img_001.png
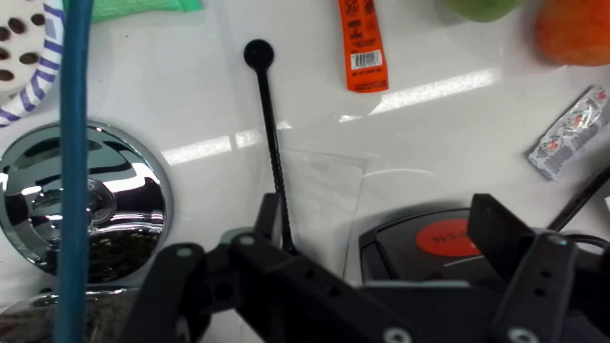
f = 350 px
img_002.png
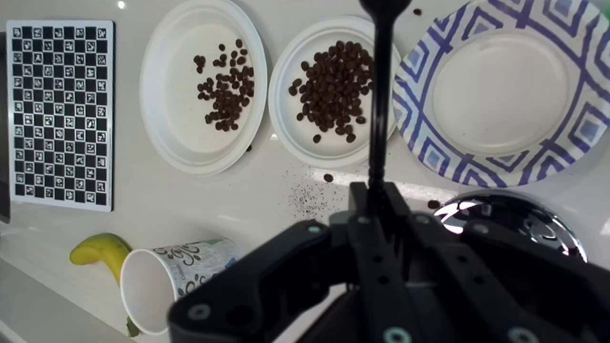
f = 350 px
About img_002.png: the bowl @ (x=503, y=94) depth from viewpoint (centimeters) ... 28
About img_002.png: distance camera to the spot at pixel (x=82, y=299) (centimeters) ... 62
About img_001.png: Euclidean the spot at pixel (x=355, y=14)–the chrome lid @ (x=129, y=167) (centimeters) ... 20
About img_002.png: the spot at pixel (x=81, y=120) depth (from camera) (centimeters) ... 55
